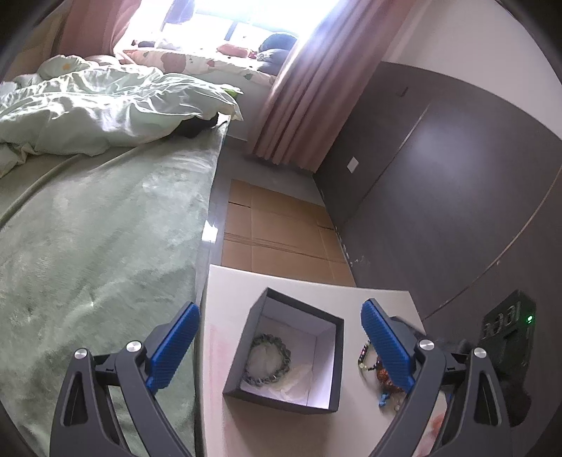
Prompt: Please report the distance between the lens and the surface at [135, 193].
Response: The camera is 0.31 m from the surface at [135, 193].

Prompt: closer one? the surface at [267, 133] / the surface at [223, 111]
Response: The surface at [223, 111] is closer to the camera.

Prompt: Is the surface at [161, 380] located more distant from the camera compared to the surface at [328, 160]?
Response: No.

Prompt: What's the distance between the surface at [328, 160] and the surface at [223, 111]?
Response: Close to 1.18 m.

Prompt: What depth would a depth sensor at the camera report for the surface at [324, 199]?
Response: Approximately 1.58 m.

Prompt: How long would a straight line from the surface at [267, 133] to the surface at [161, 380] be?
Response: It's about 1.58 m.

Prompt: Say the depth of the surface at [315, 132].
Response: Estimated at 1.46 m.

